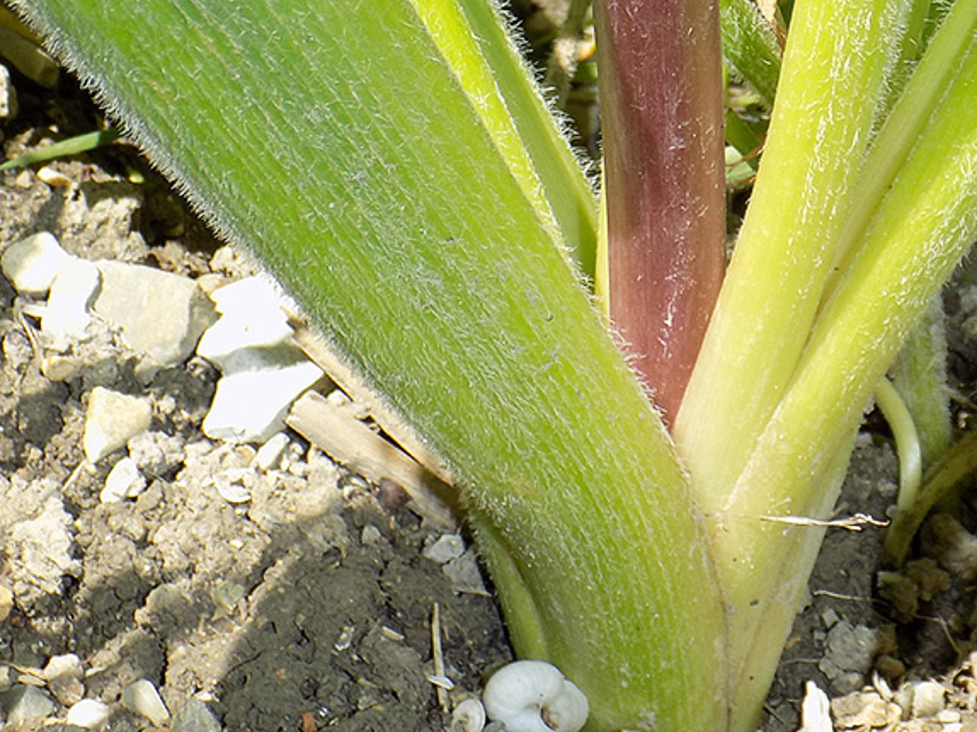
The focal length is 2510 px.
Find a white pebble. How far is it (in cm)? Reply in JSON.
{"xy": [257, 394], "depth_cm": 31.7}
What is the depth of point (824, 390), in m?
0.260
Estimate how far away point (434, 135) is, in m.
0.236
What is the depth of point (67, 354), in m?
0.314
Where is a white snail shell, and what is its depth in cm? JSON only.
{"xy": [535, 702], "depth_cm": 28.7}
